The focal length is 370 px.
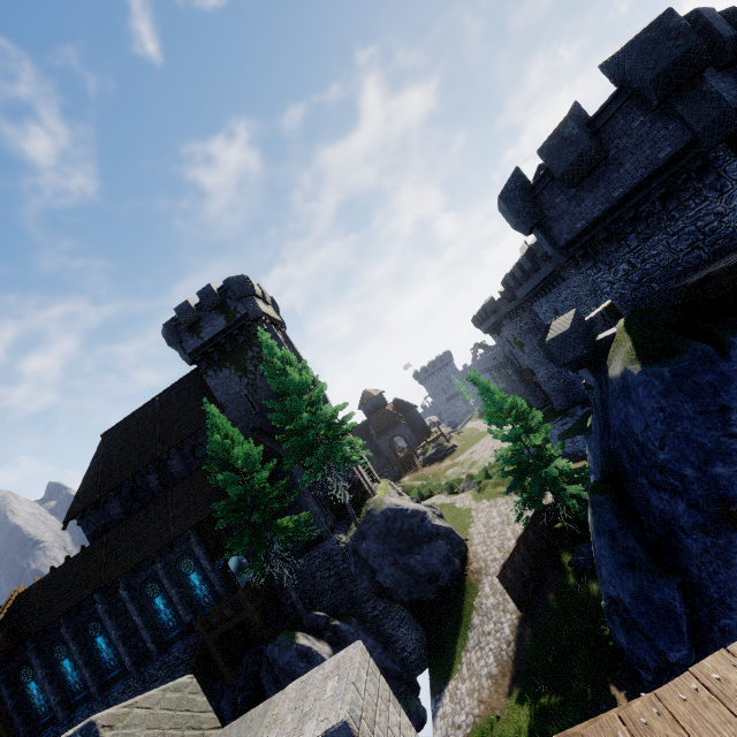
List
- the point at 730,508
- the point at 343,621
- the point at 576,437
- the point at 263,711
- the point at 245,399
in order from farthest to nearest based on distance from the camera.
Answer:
the point at 576,437 → the point at 245,399 → the point at 343,621 → the point at 730,508 → the point at 263,711

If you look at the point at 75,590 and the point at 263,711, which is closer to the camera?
the point at 263,711

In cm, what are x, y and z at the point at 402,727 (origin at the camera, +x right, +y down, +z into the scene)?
(33, 351, 361)

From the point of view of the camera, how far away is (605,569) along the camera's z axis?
13.5 m

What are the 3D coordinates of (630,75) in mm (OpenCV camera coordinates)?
(7293, -8158, 10258)

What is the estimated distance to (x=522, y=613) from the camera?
1811 cm

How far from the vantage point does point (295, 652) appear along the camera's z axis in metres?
18.7

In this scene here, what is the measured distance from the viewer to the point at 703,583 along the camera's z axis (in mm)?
10602

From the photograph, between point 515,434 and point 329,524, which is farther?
point 329,524

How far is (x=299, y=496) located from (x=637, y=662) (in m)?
18.2

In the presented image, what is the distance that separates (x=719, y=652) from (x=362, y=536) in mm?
20119

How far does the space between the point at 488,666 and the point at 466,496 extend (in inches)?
642

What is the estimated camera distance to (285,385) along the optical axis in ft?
72.1

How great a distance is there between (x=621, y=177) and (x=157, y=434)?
3296 centimetres

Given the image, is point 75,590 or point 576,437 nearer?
point 75,590

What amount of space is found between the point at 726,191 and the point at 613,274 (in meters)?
3.72

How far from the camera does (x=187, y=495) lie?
26.2 meters

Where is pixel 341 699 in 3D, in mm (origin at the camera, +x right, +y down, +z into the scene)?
(-235, 2880, 3205)

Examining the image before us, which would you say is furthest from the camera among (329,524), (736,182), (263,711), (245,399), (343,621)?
(245,399)

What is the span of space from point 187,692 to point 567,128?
16.2 meters

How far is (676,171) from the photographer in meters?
10.7

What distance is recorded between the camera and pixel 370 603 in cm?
2194

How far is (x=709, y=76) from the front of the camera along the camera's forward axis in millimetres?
10305
